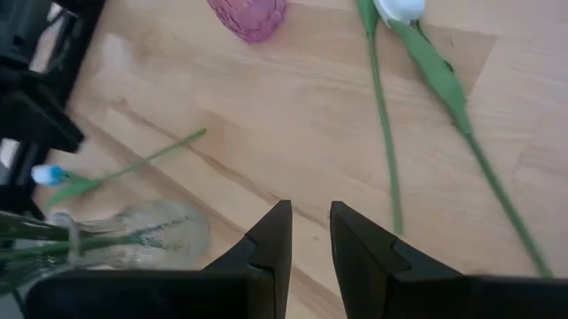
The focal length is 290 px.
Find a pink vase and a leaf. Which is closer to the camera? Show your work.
Pink vase: at (253, 17), depth ~ 28.3 cm
Leaf: at (440, 78), depth ~ 20.9 cm
Depths: 20.9 < 28.3
Answer: leaf
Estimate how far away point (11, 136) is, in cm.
28.3
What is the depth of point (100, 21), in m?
0.48
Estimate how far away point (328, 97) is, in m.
0.27
